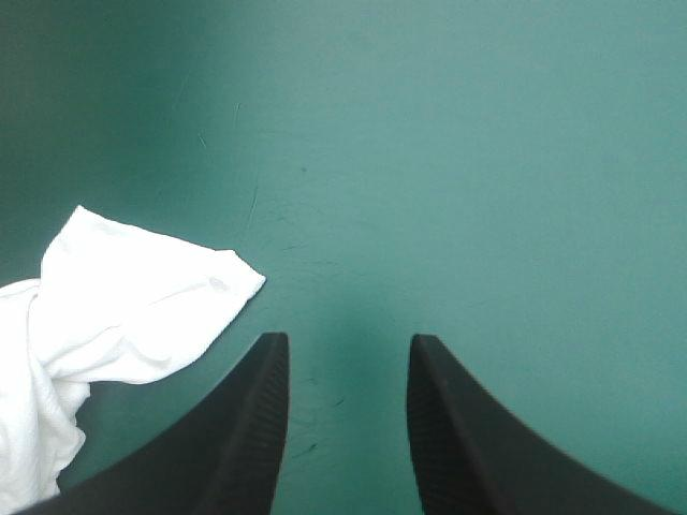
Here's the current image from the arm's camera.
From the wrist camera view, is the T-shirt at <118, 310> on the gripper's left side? yes
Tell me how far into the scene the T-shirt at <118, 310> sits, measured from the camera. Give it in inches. 13.8
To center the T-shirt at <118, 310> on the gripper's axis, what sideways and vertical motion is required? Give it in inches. 5.8 to the left / 3.9 down
